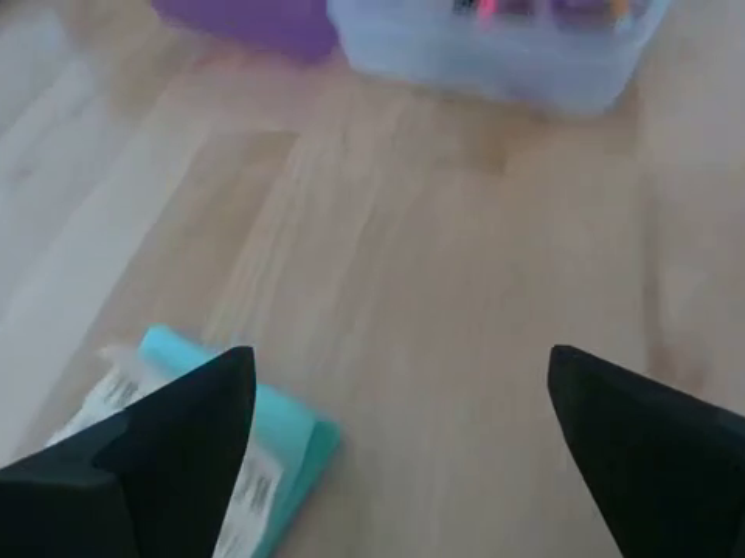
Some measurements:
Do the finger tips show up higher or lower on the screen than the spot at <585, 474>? higher
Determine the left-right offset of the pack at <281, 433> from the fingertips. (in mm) left: 31
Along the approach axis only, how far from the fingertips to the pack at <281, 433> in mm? 14
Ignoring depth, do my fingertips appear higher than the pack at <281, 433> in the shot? yes
